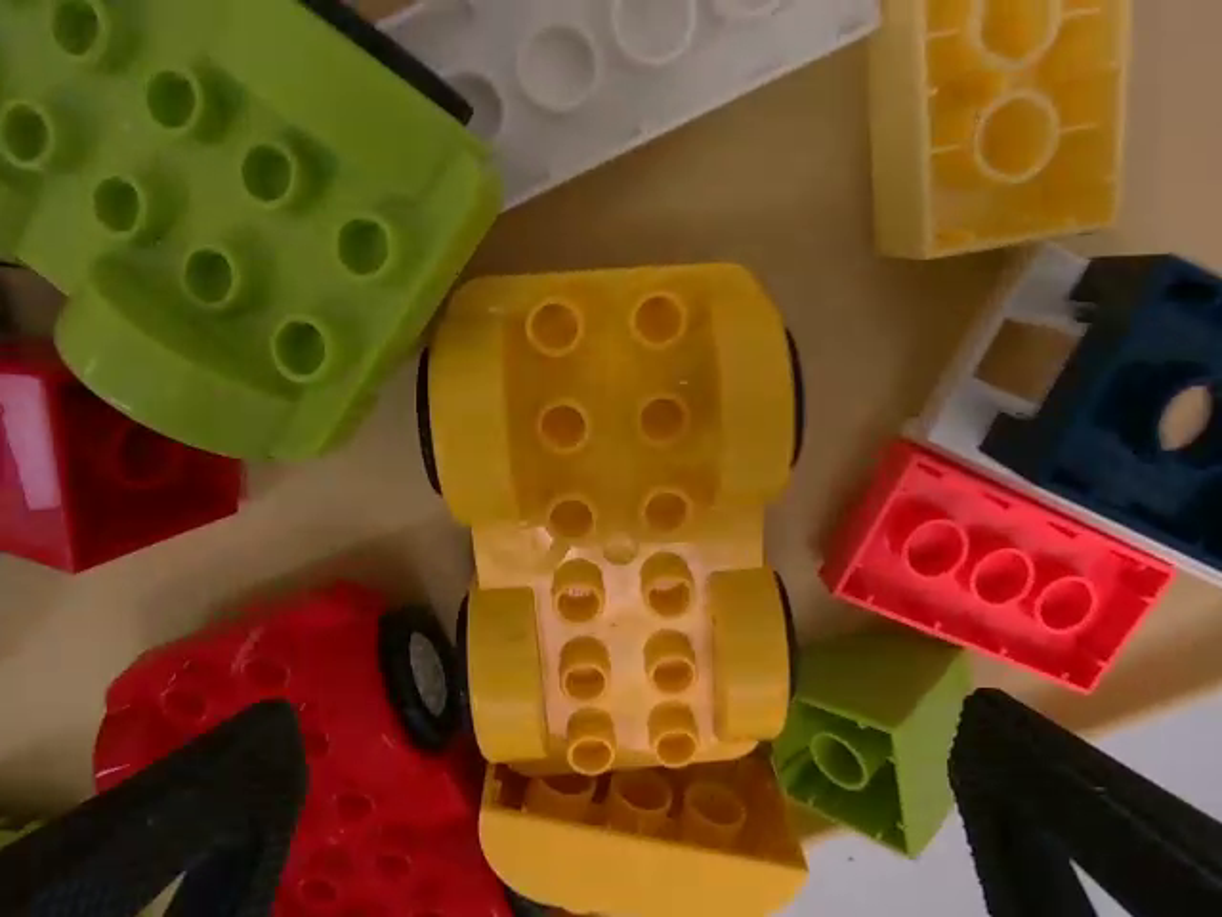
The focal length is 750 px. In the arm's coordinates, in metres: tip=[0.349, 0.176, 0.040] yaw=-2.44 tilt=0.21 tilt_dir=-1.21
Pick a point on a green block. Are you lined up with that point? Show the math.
Green block: at (869, 734)
Where the gripper would land: (614, 596)
Offset right in the picture ≈ 0.051 m
Offset up in the picture ≈ -0.033 m
Picture right, in the arm's axes = (cos(yaw), sin(yaw)) = (cos(-2.44), sin(-2.44)) = (-0.764, -0.645)
Picture up, in the arm's axes = (-sin(yaw), cos(yaw)) = (0.645, -0.764)
Move = offset right × picture right + offset up × picture up = 0.051 × (-0.764, -0.645) + (-0.033) × (0.645, -0.764) = (-0.060, -0.008) m
Target = tip + move = (0.349, 0.176) + (-0.060, -0.008) = (0.289, 0.168) m
Length of the move = √((-0.060)² + (-0.008)²) = 0.061 m
Lined up (within 0.02 m)? 0.061 ≥ 0.02, so no
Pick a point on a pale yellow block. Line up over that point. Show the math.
Pale yellow block: at (1003, 125)
Where the gripper would land: (614, 596)
Offset right in the picture ≈ 0.064 m
Offset up in the picture ≈ 0.079 m
Picture right, in the arm's axes = (cos(yaw), sin(yaw)) = (cos(-2.44), sin(-2.44)) = (-0.764, -0.645)
Picture up, in the arm's axes = (-sin(yaw), cos(yaw)) = (0.645, -0.764)
Move = offset right × picture right + offset up × picture up = 0.064 × (-0.764, -0.645) + 0.079 × (0.645, -0.764) = (0.002, -0.102) m
Target = tip + move = (0.349, 0.176) + (0.002, -0.102) = (0.351, 0.074) m
Length of the move = √(0.002² + (-0.102)²) = 0.102 m
Lined up already (within 0.02 m)? 0.102 ≥ 0.02, so no
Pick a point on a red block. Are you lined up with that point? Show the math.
Red block: at (997, 562)
Where the gripper would land: (614, 596)
Offset right in the picture ≈ 0.079 m
Offset up in the picture ≈ -0.001 m
Picture right, in the arm's axes = (cos(yaw), sin(yaw)) = (cos(-2.44), sin(-2.44)) = (-0.764, -0.645)
Picture up, in the arm's axes = (-sin(yaw), cos(yaw)) = (0.645, -0.764)
Move = offset right × picture right + offset up × picture up = 0.079 × (-0.764, -0.645) + (-0.001) × (0.645, -0.764) = (-0.061, -0.050) m
Target = tip + move = (0.349, 0.176) + (-0.061, -0.050) = (0.288, 0.126) m
Length of the move = √((-0.061)² + (-0.050)²) = 0.079 m
Lined up (within 0.02 m)? 0.079 ≥ 0.02, so no
